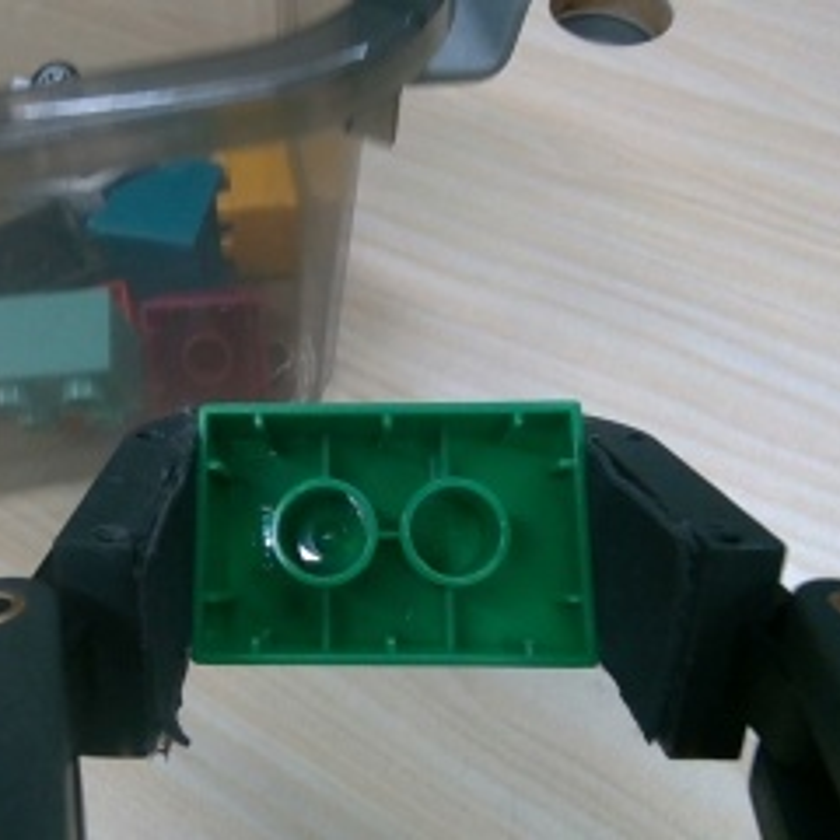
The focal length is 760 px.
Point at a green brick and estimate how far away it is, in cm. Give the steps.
Pixel: (393, 533)
Edges: (390, 404), (390, 663)
Size in the image = 663 - 404 = 259 px
Physical size: about 2.9 cm
Depth = focal length * physical size / size in the image = 760 * 2.9 / 259 = 8.5 cm
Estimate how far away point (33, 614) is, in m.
0.066
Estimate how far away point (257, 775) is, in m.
0.175
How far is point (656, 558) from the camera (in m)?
0.074
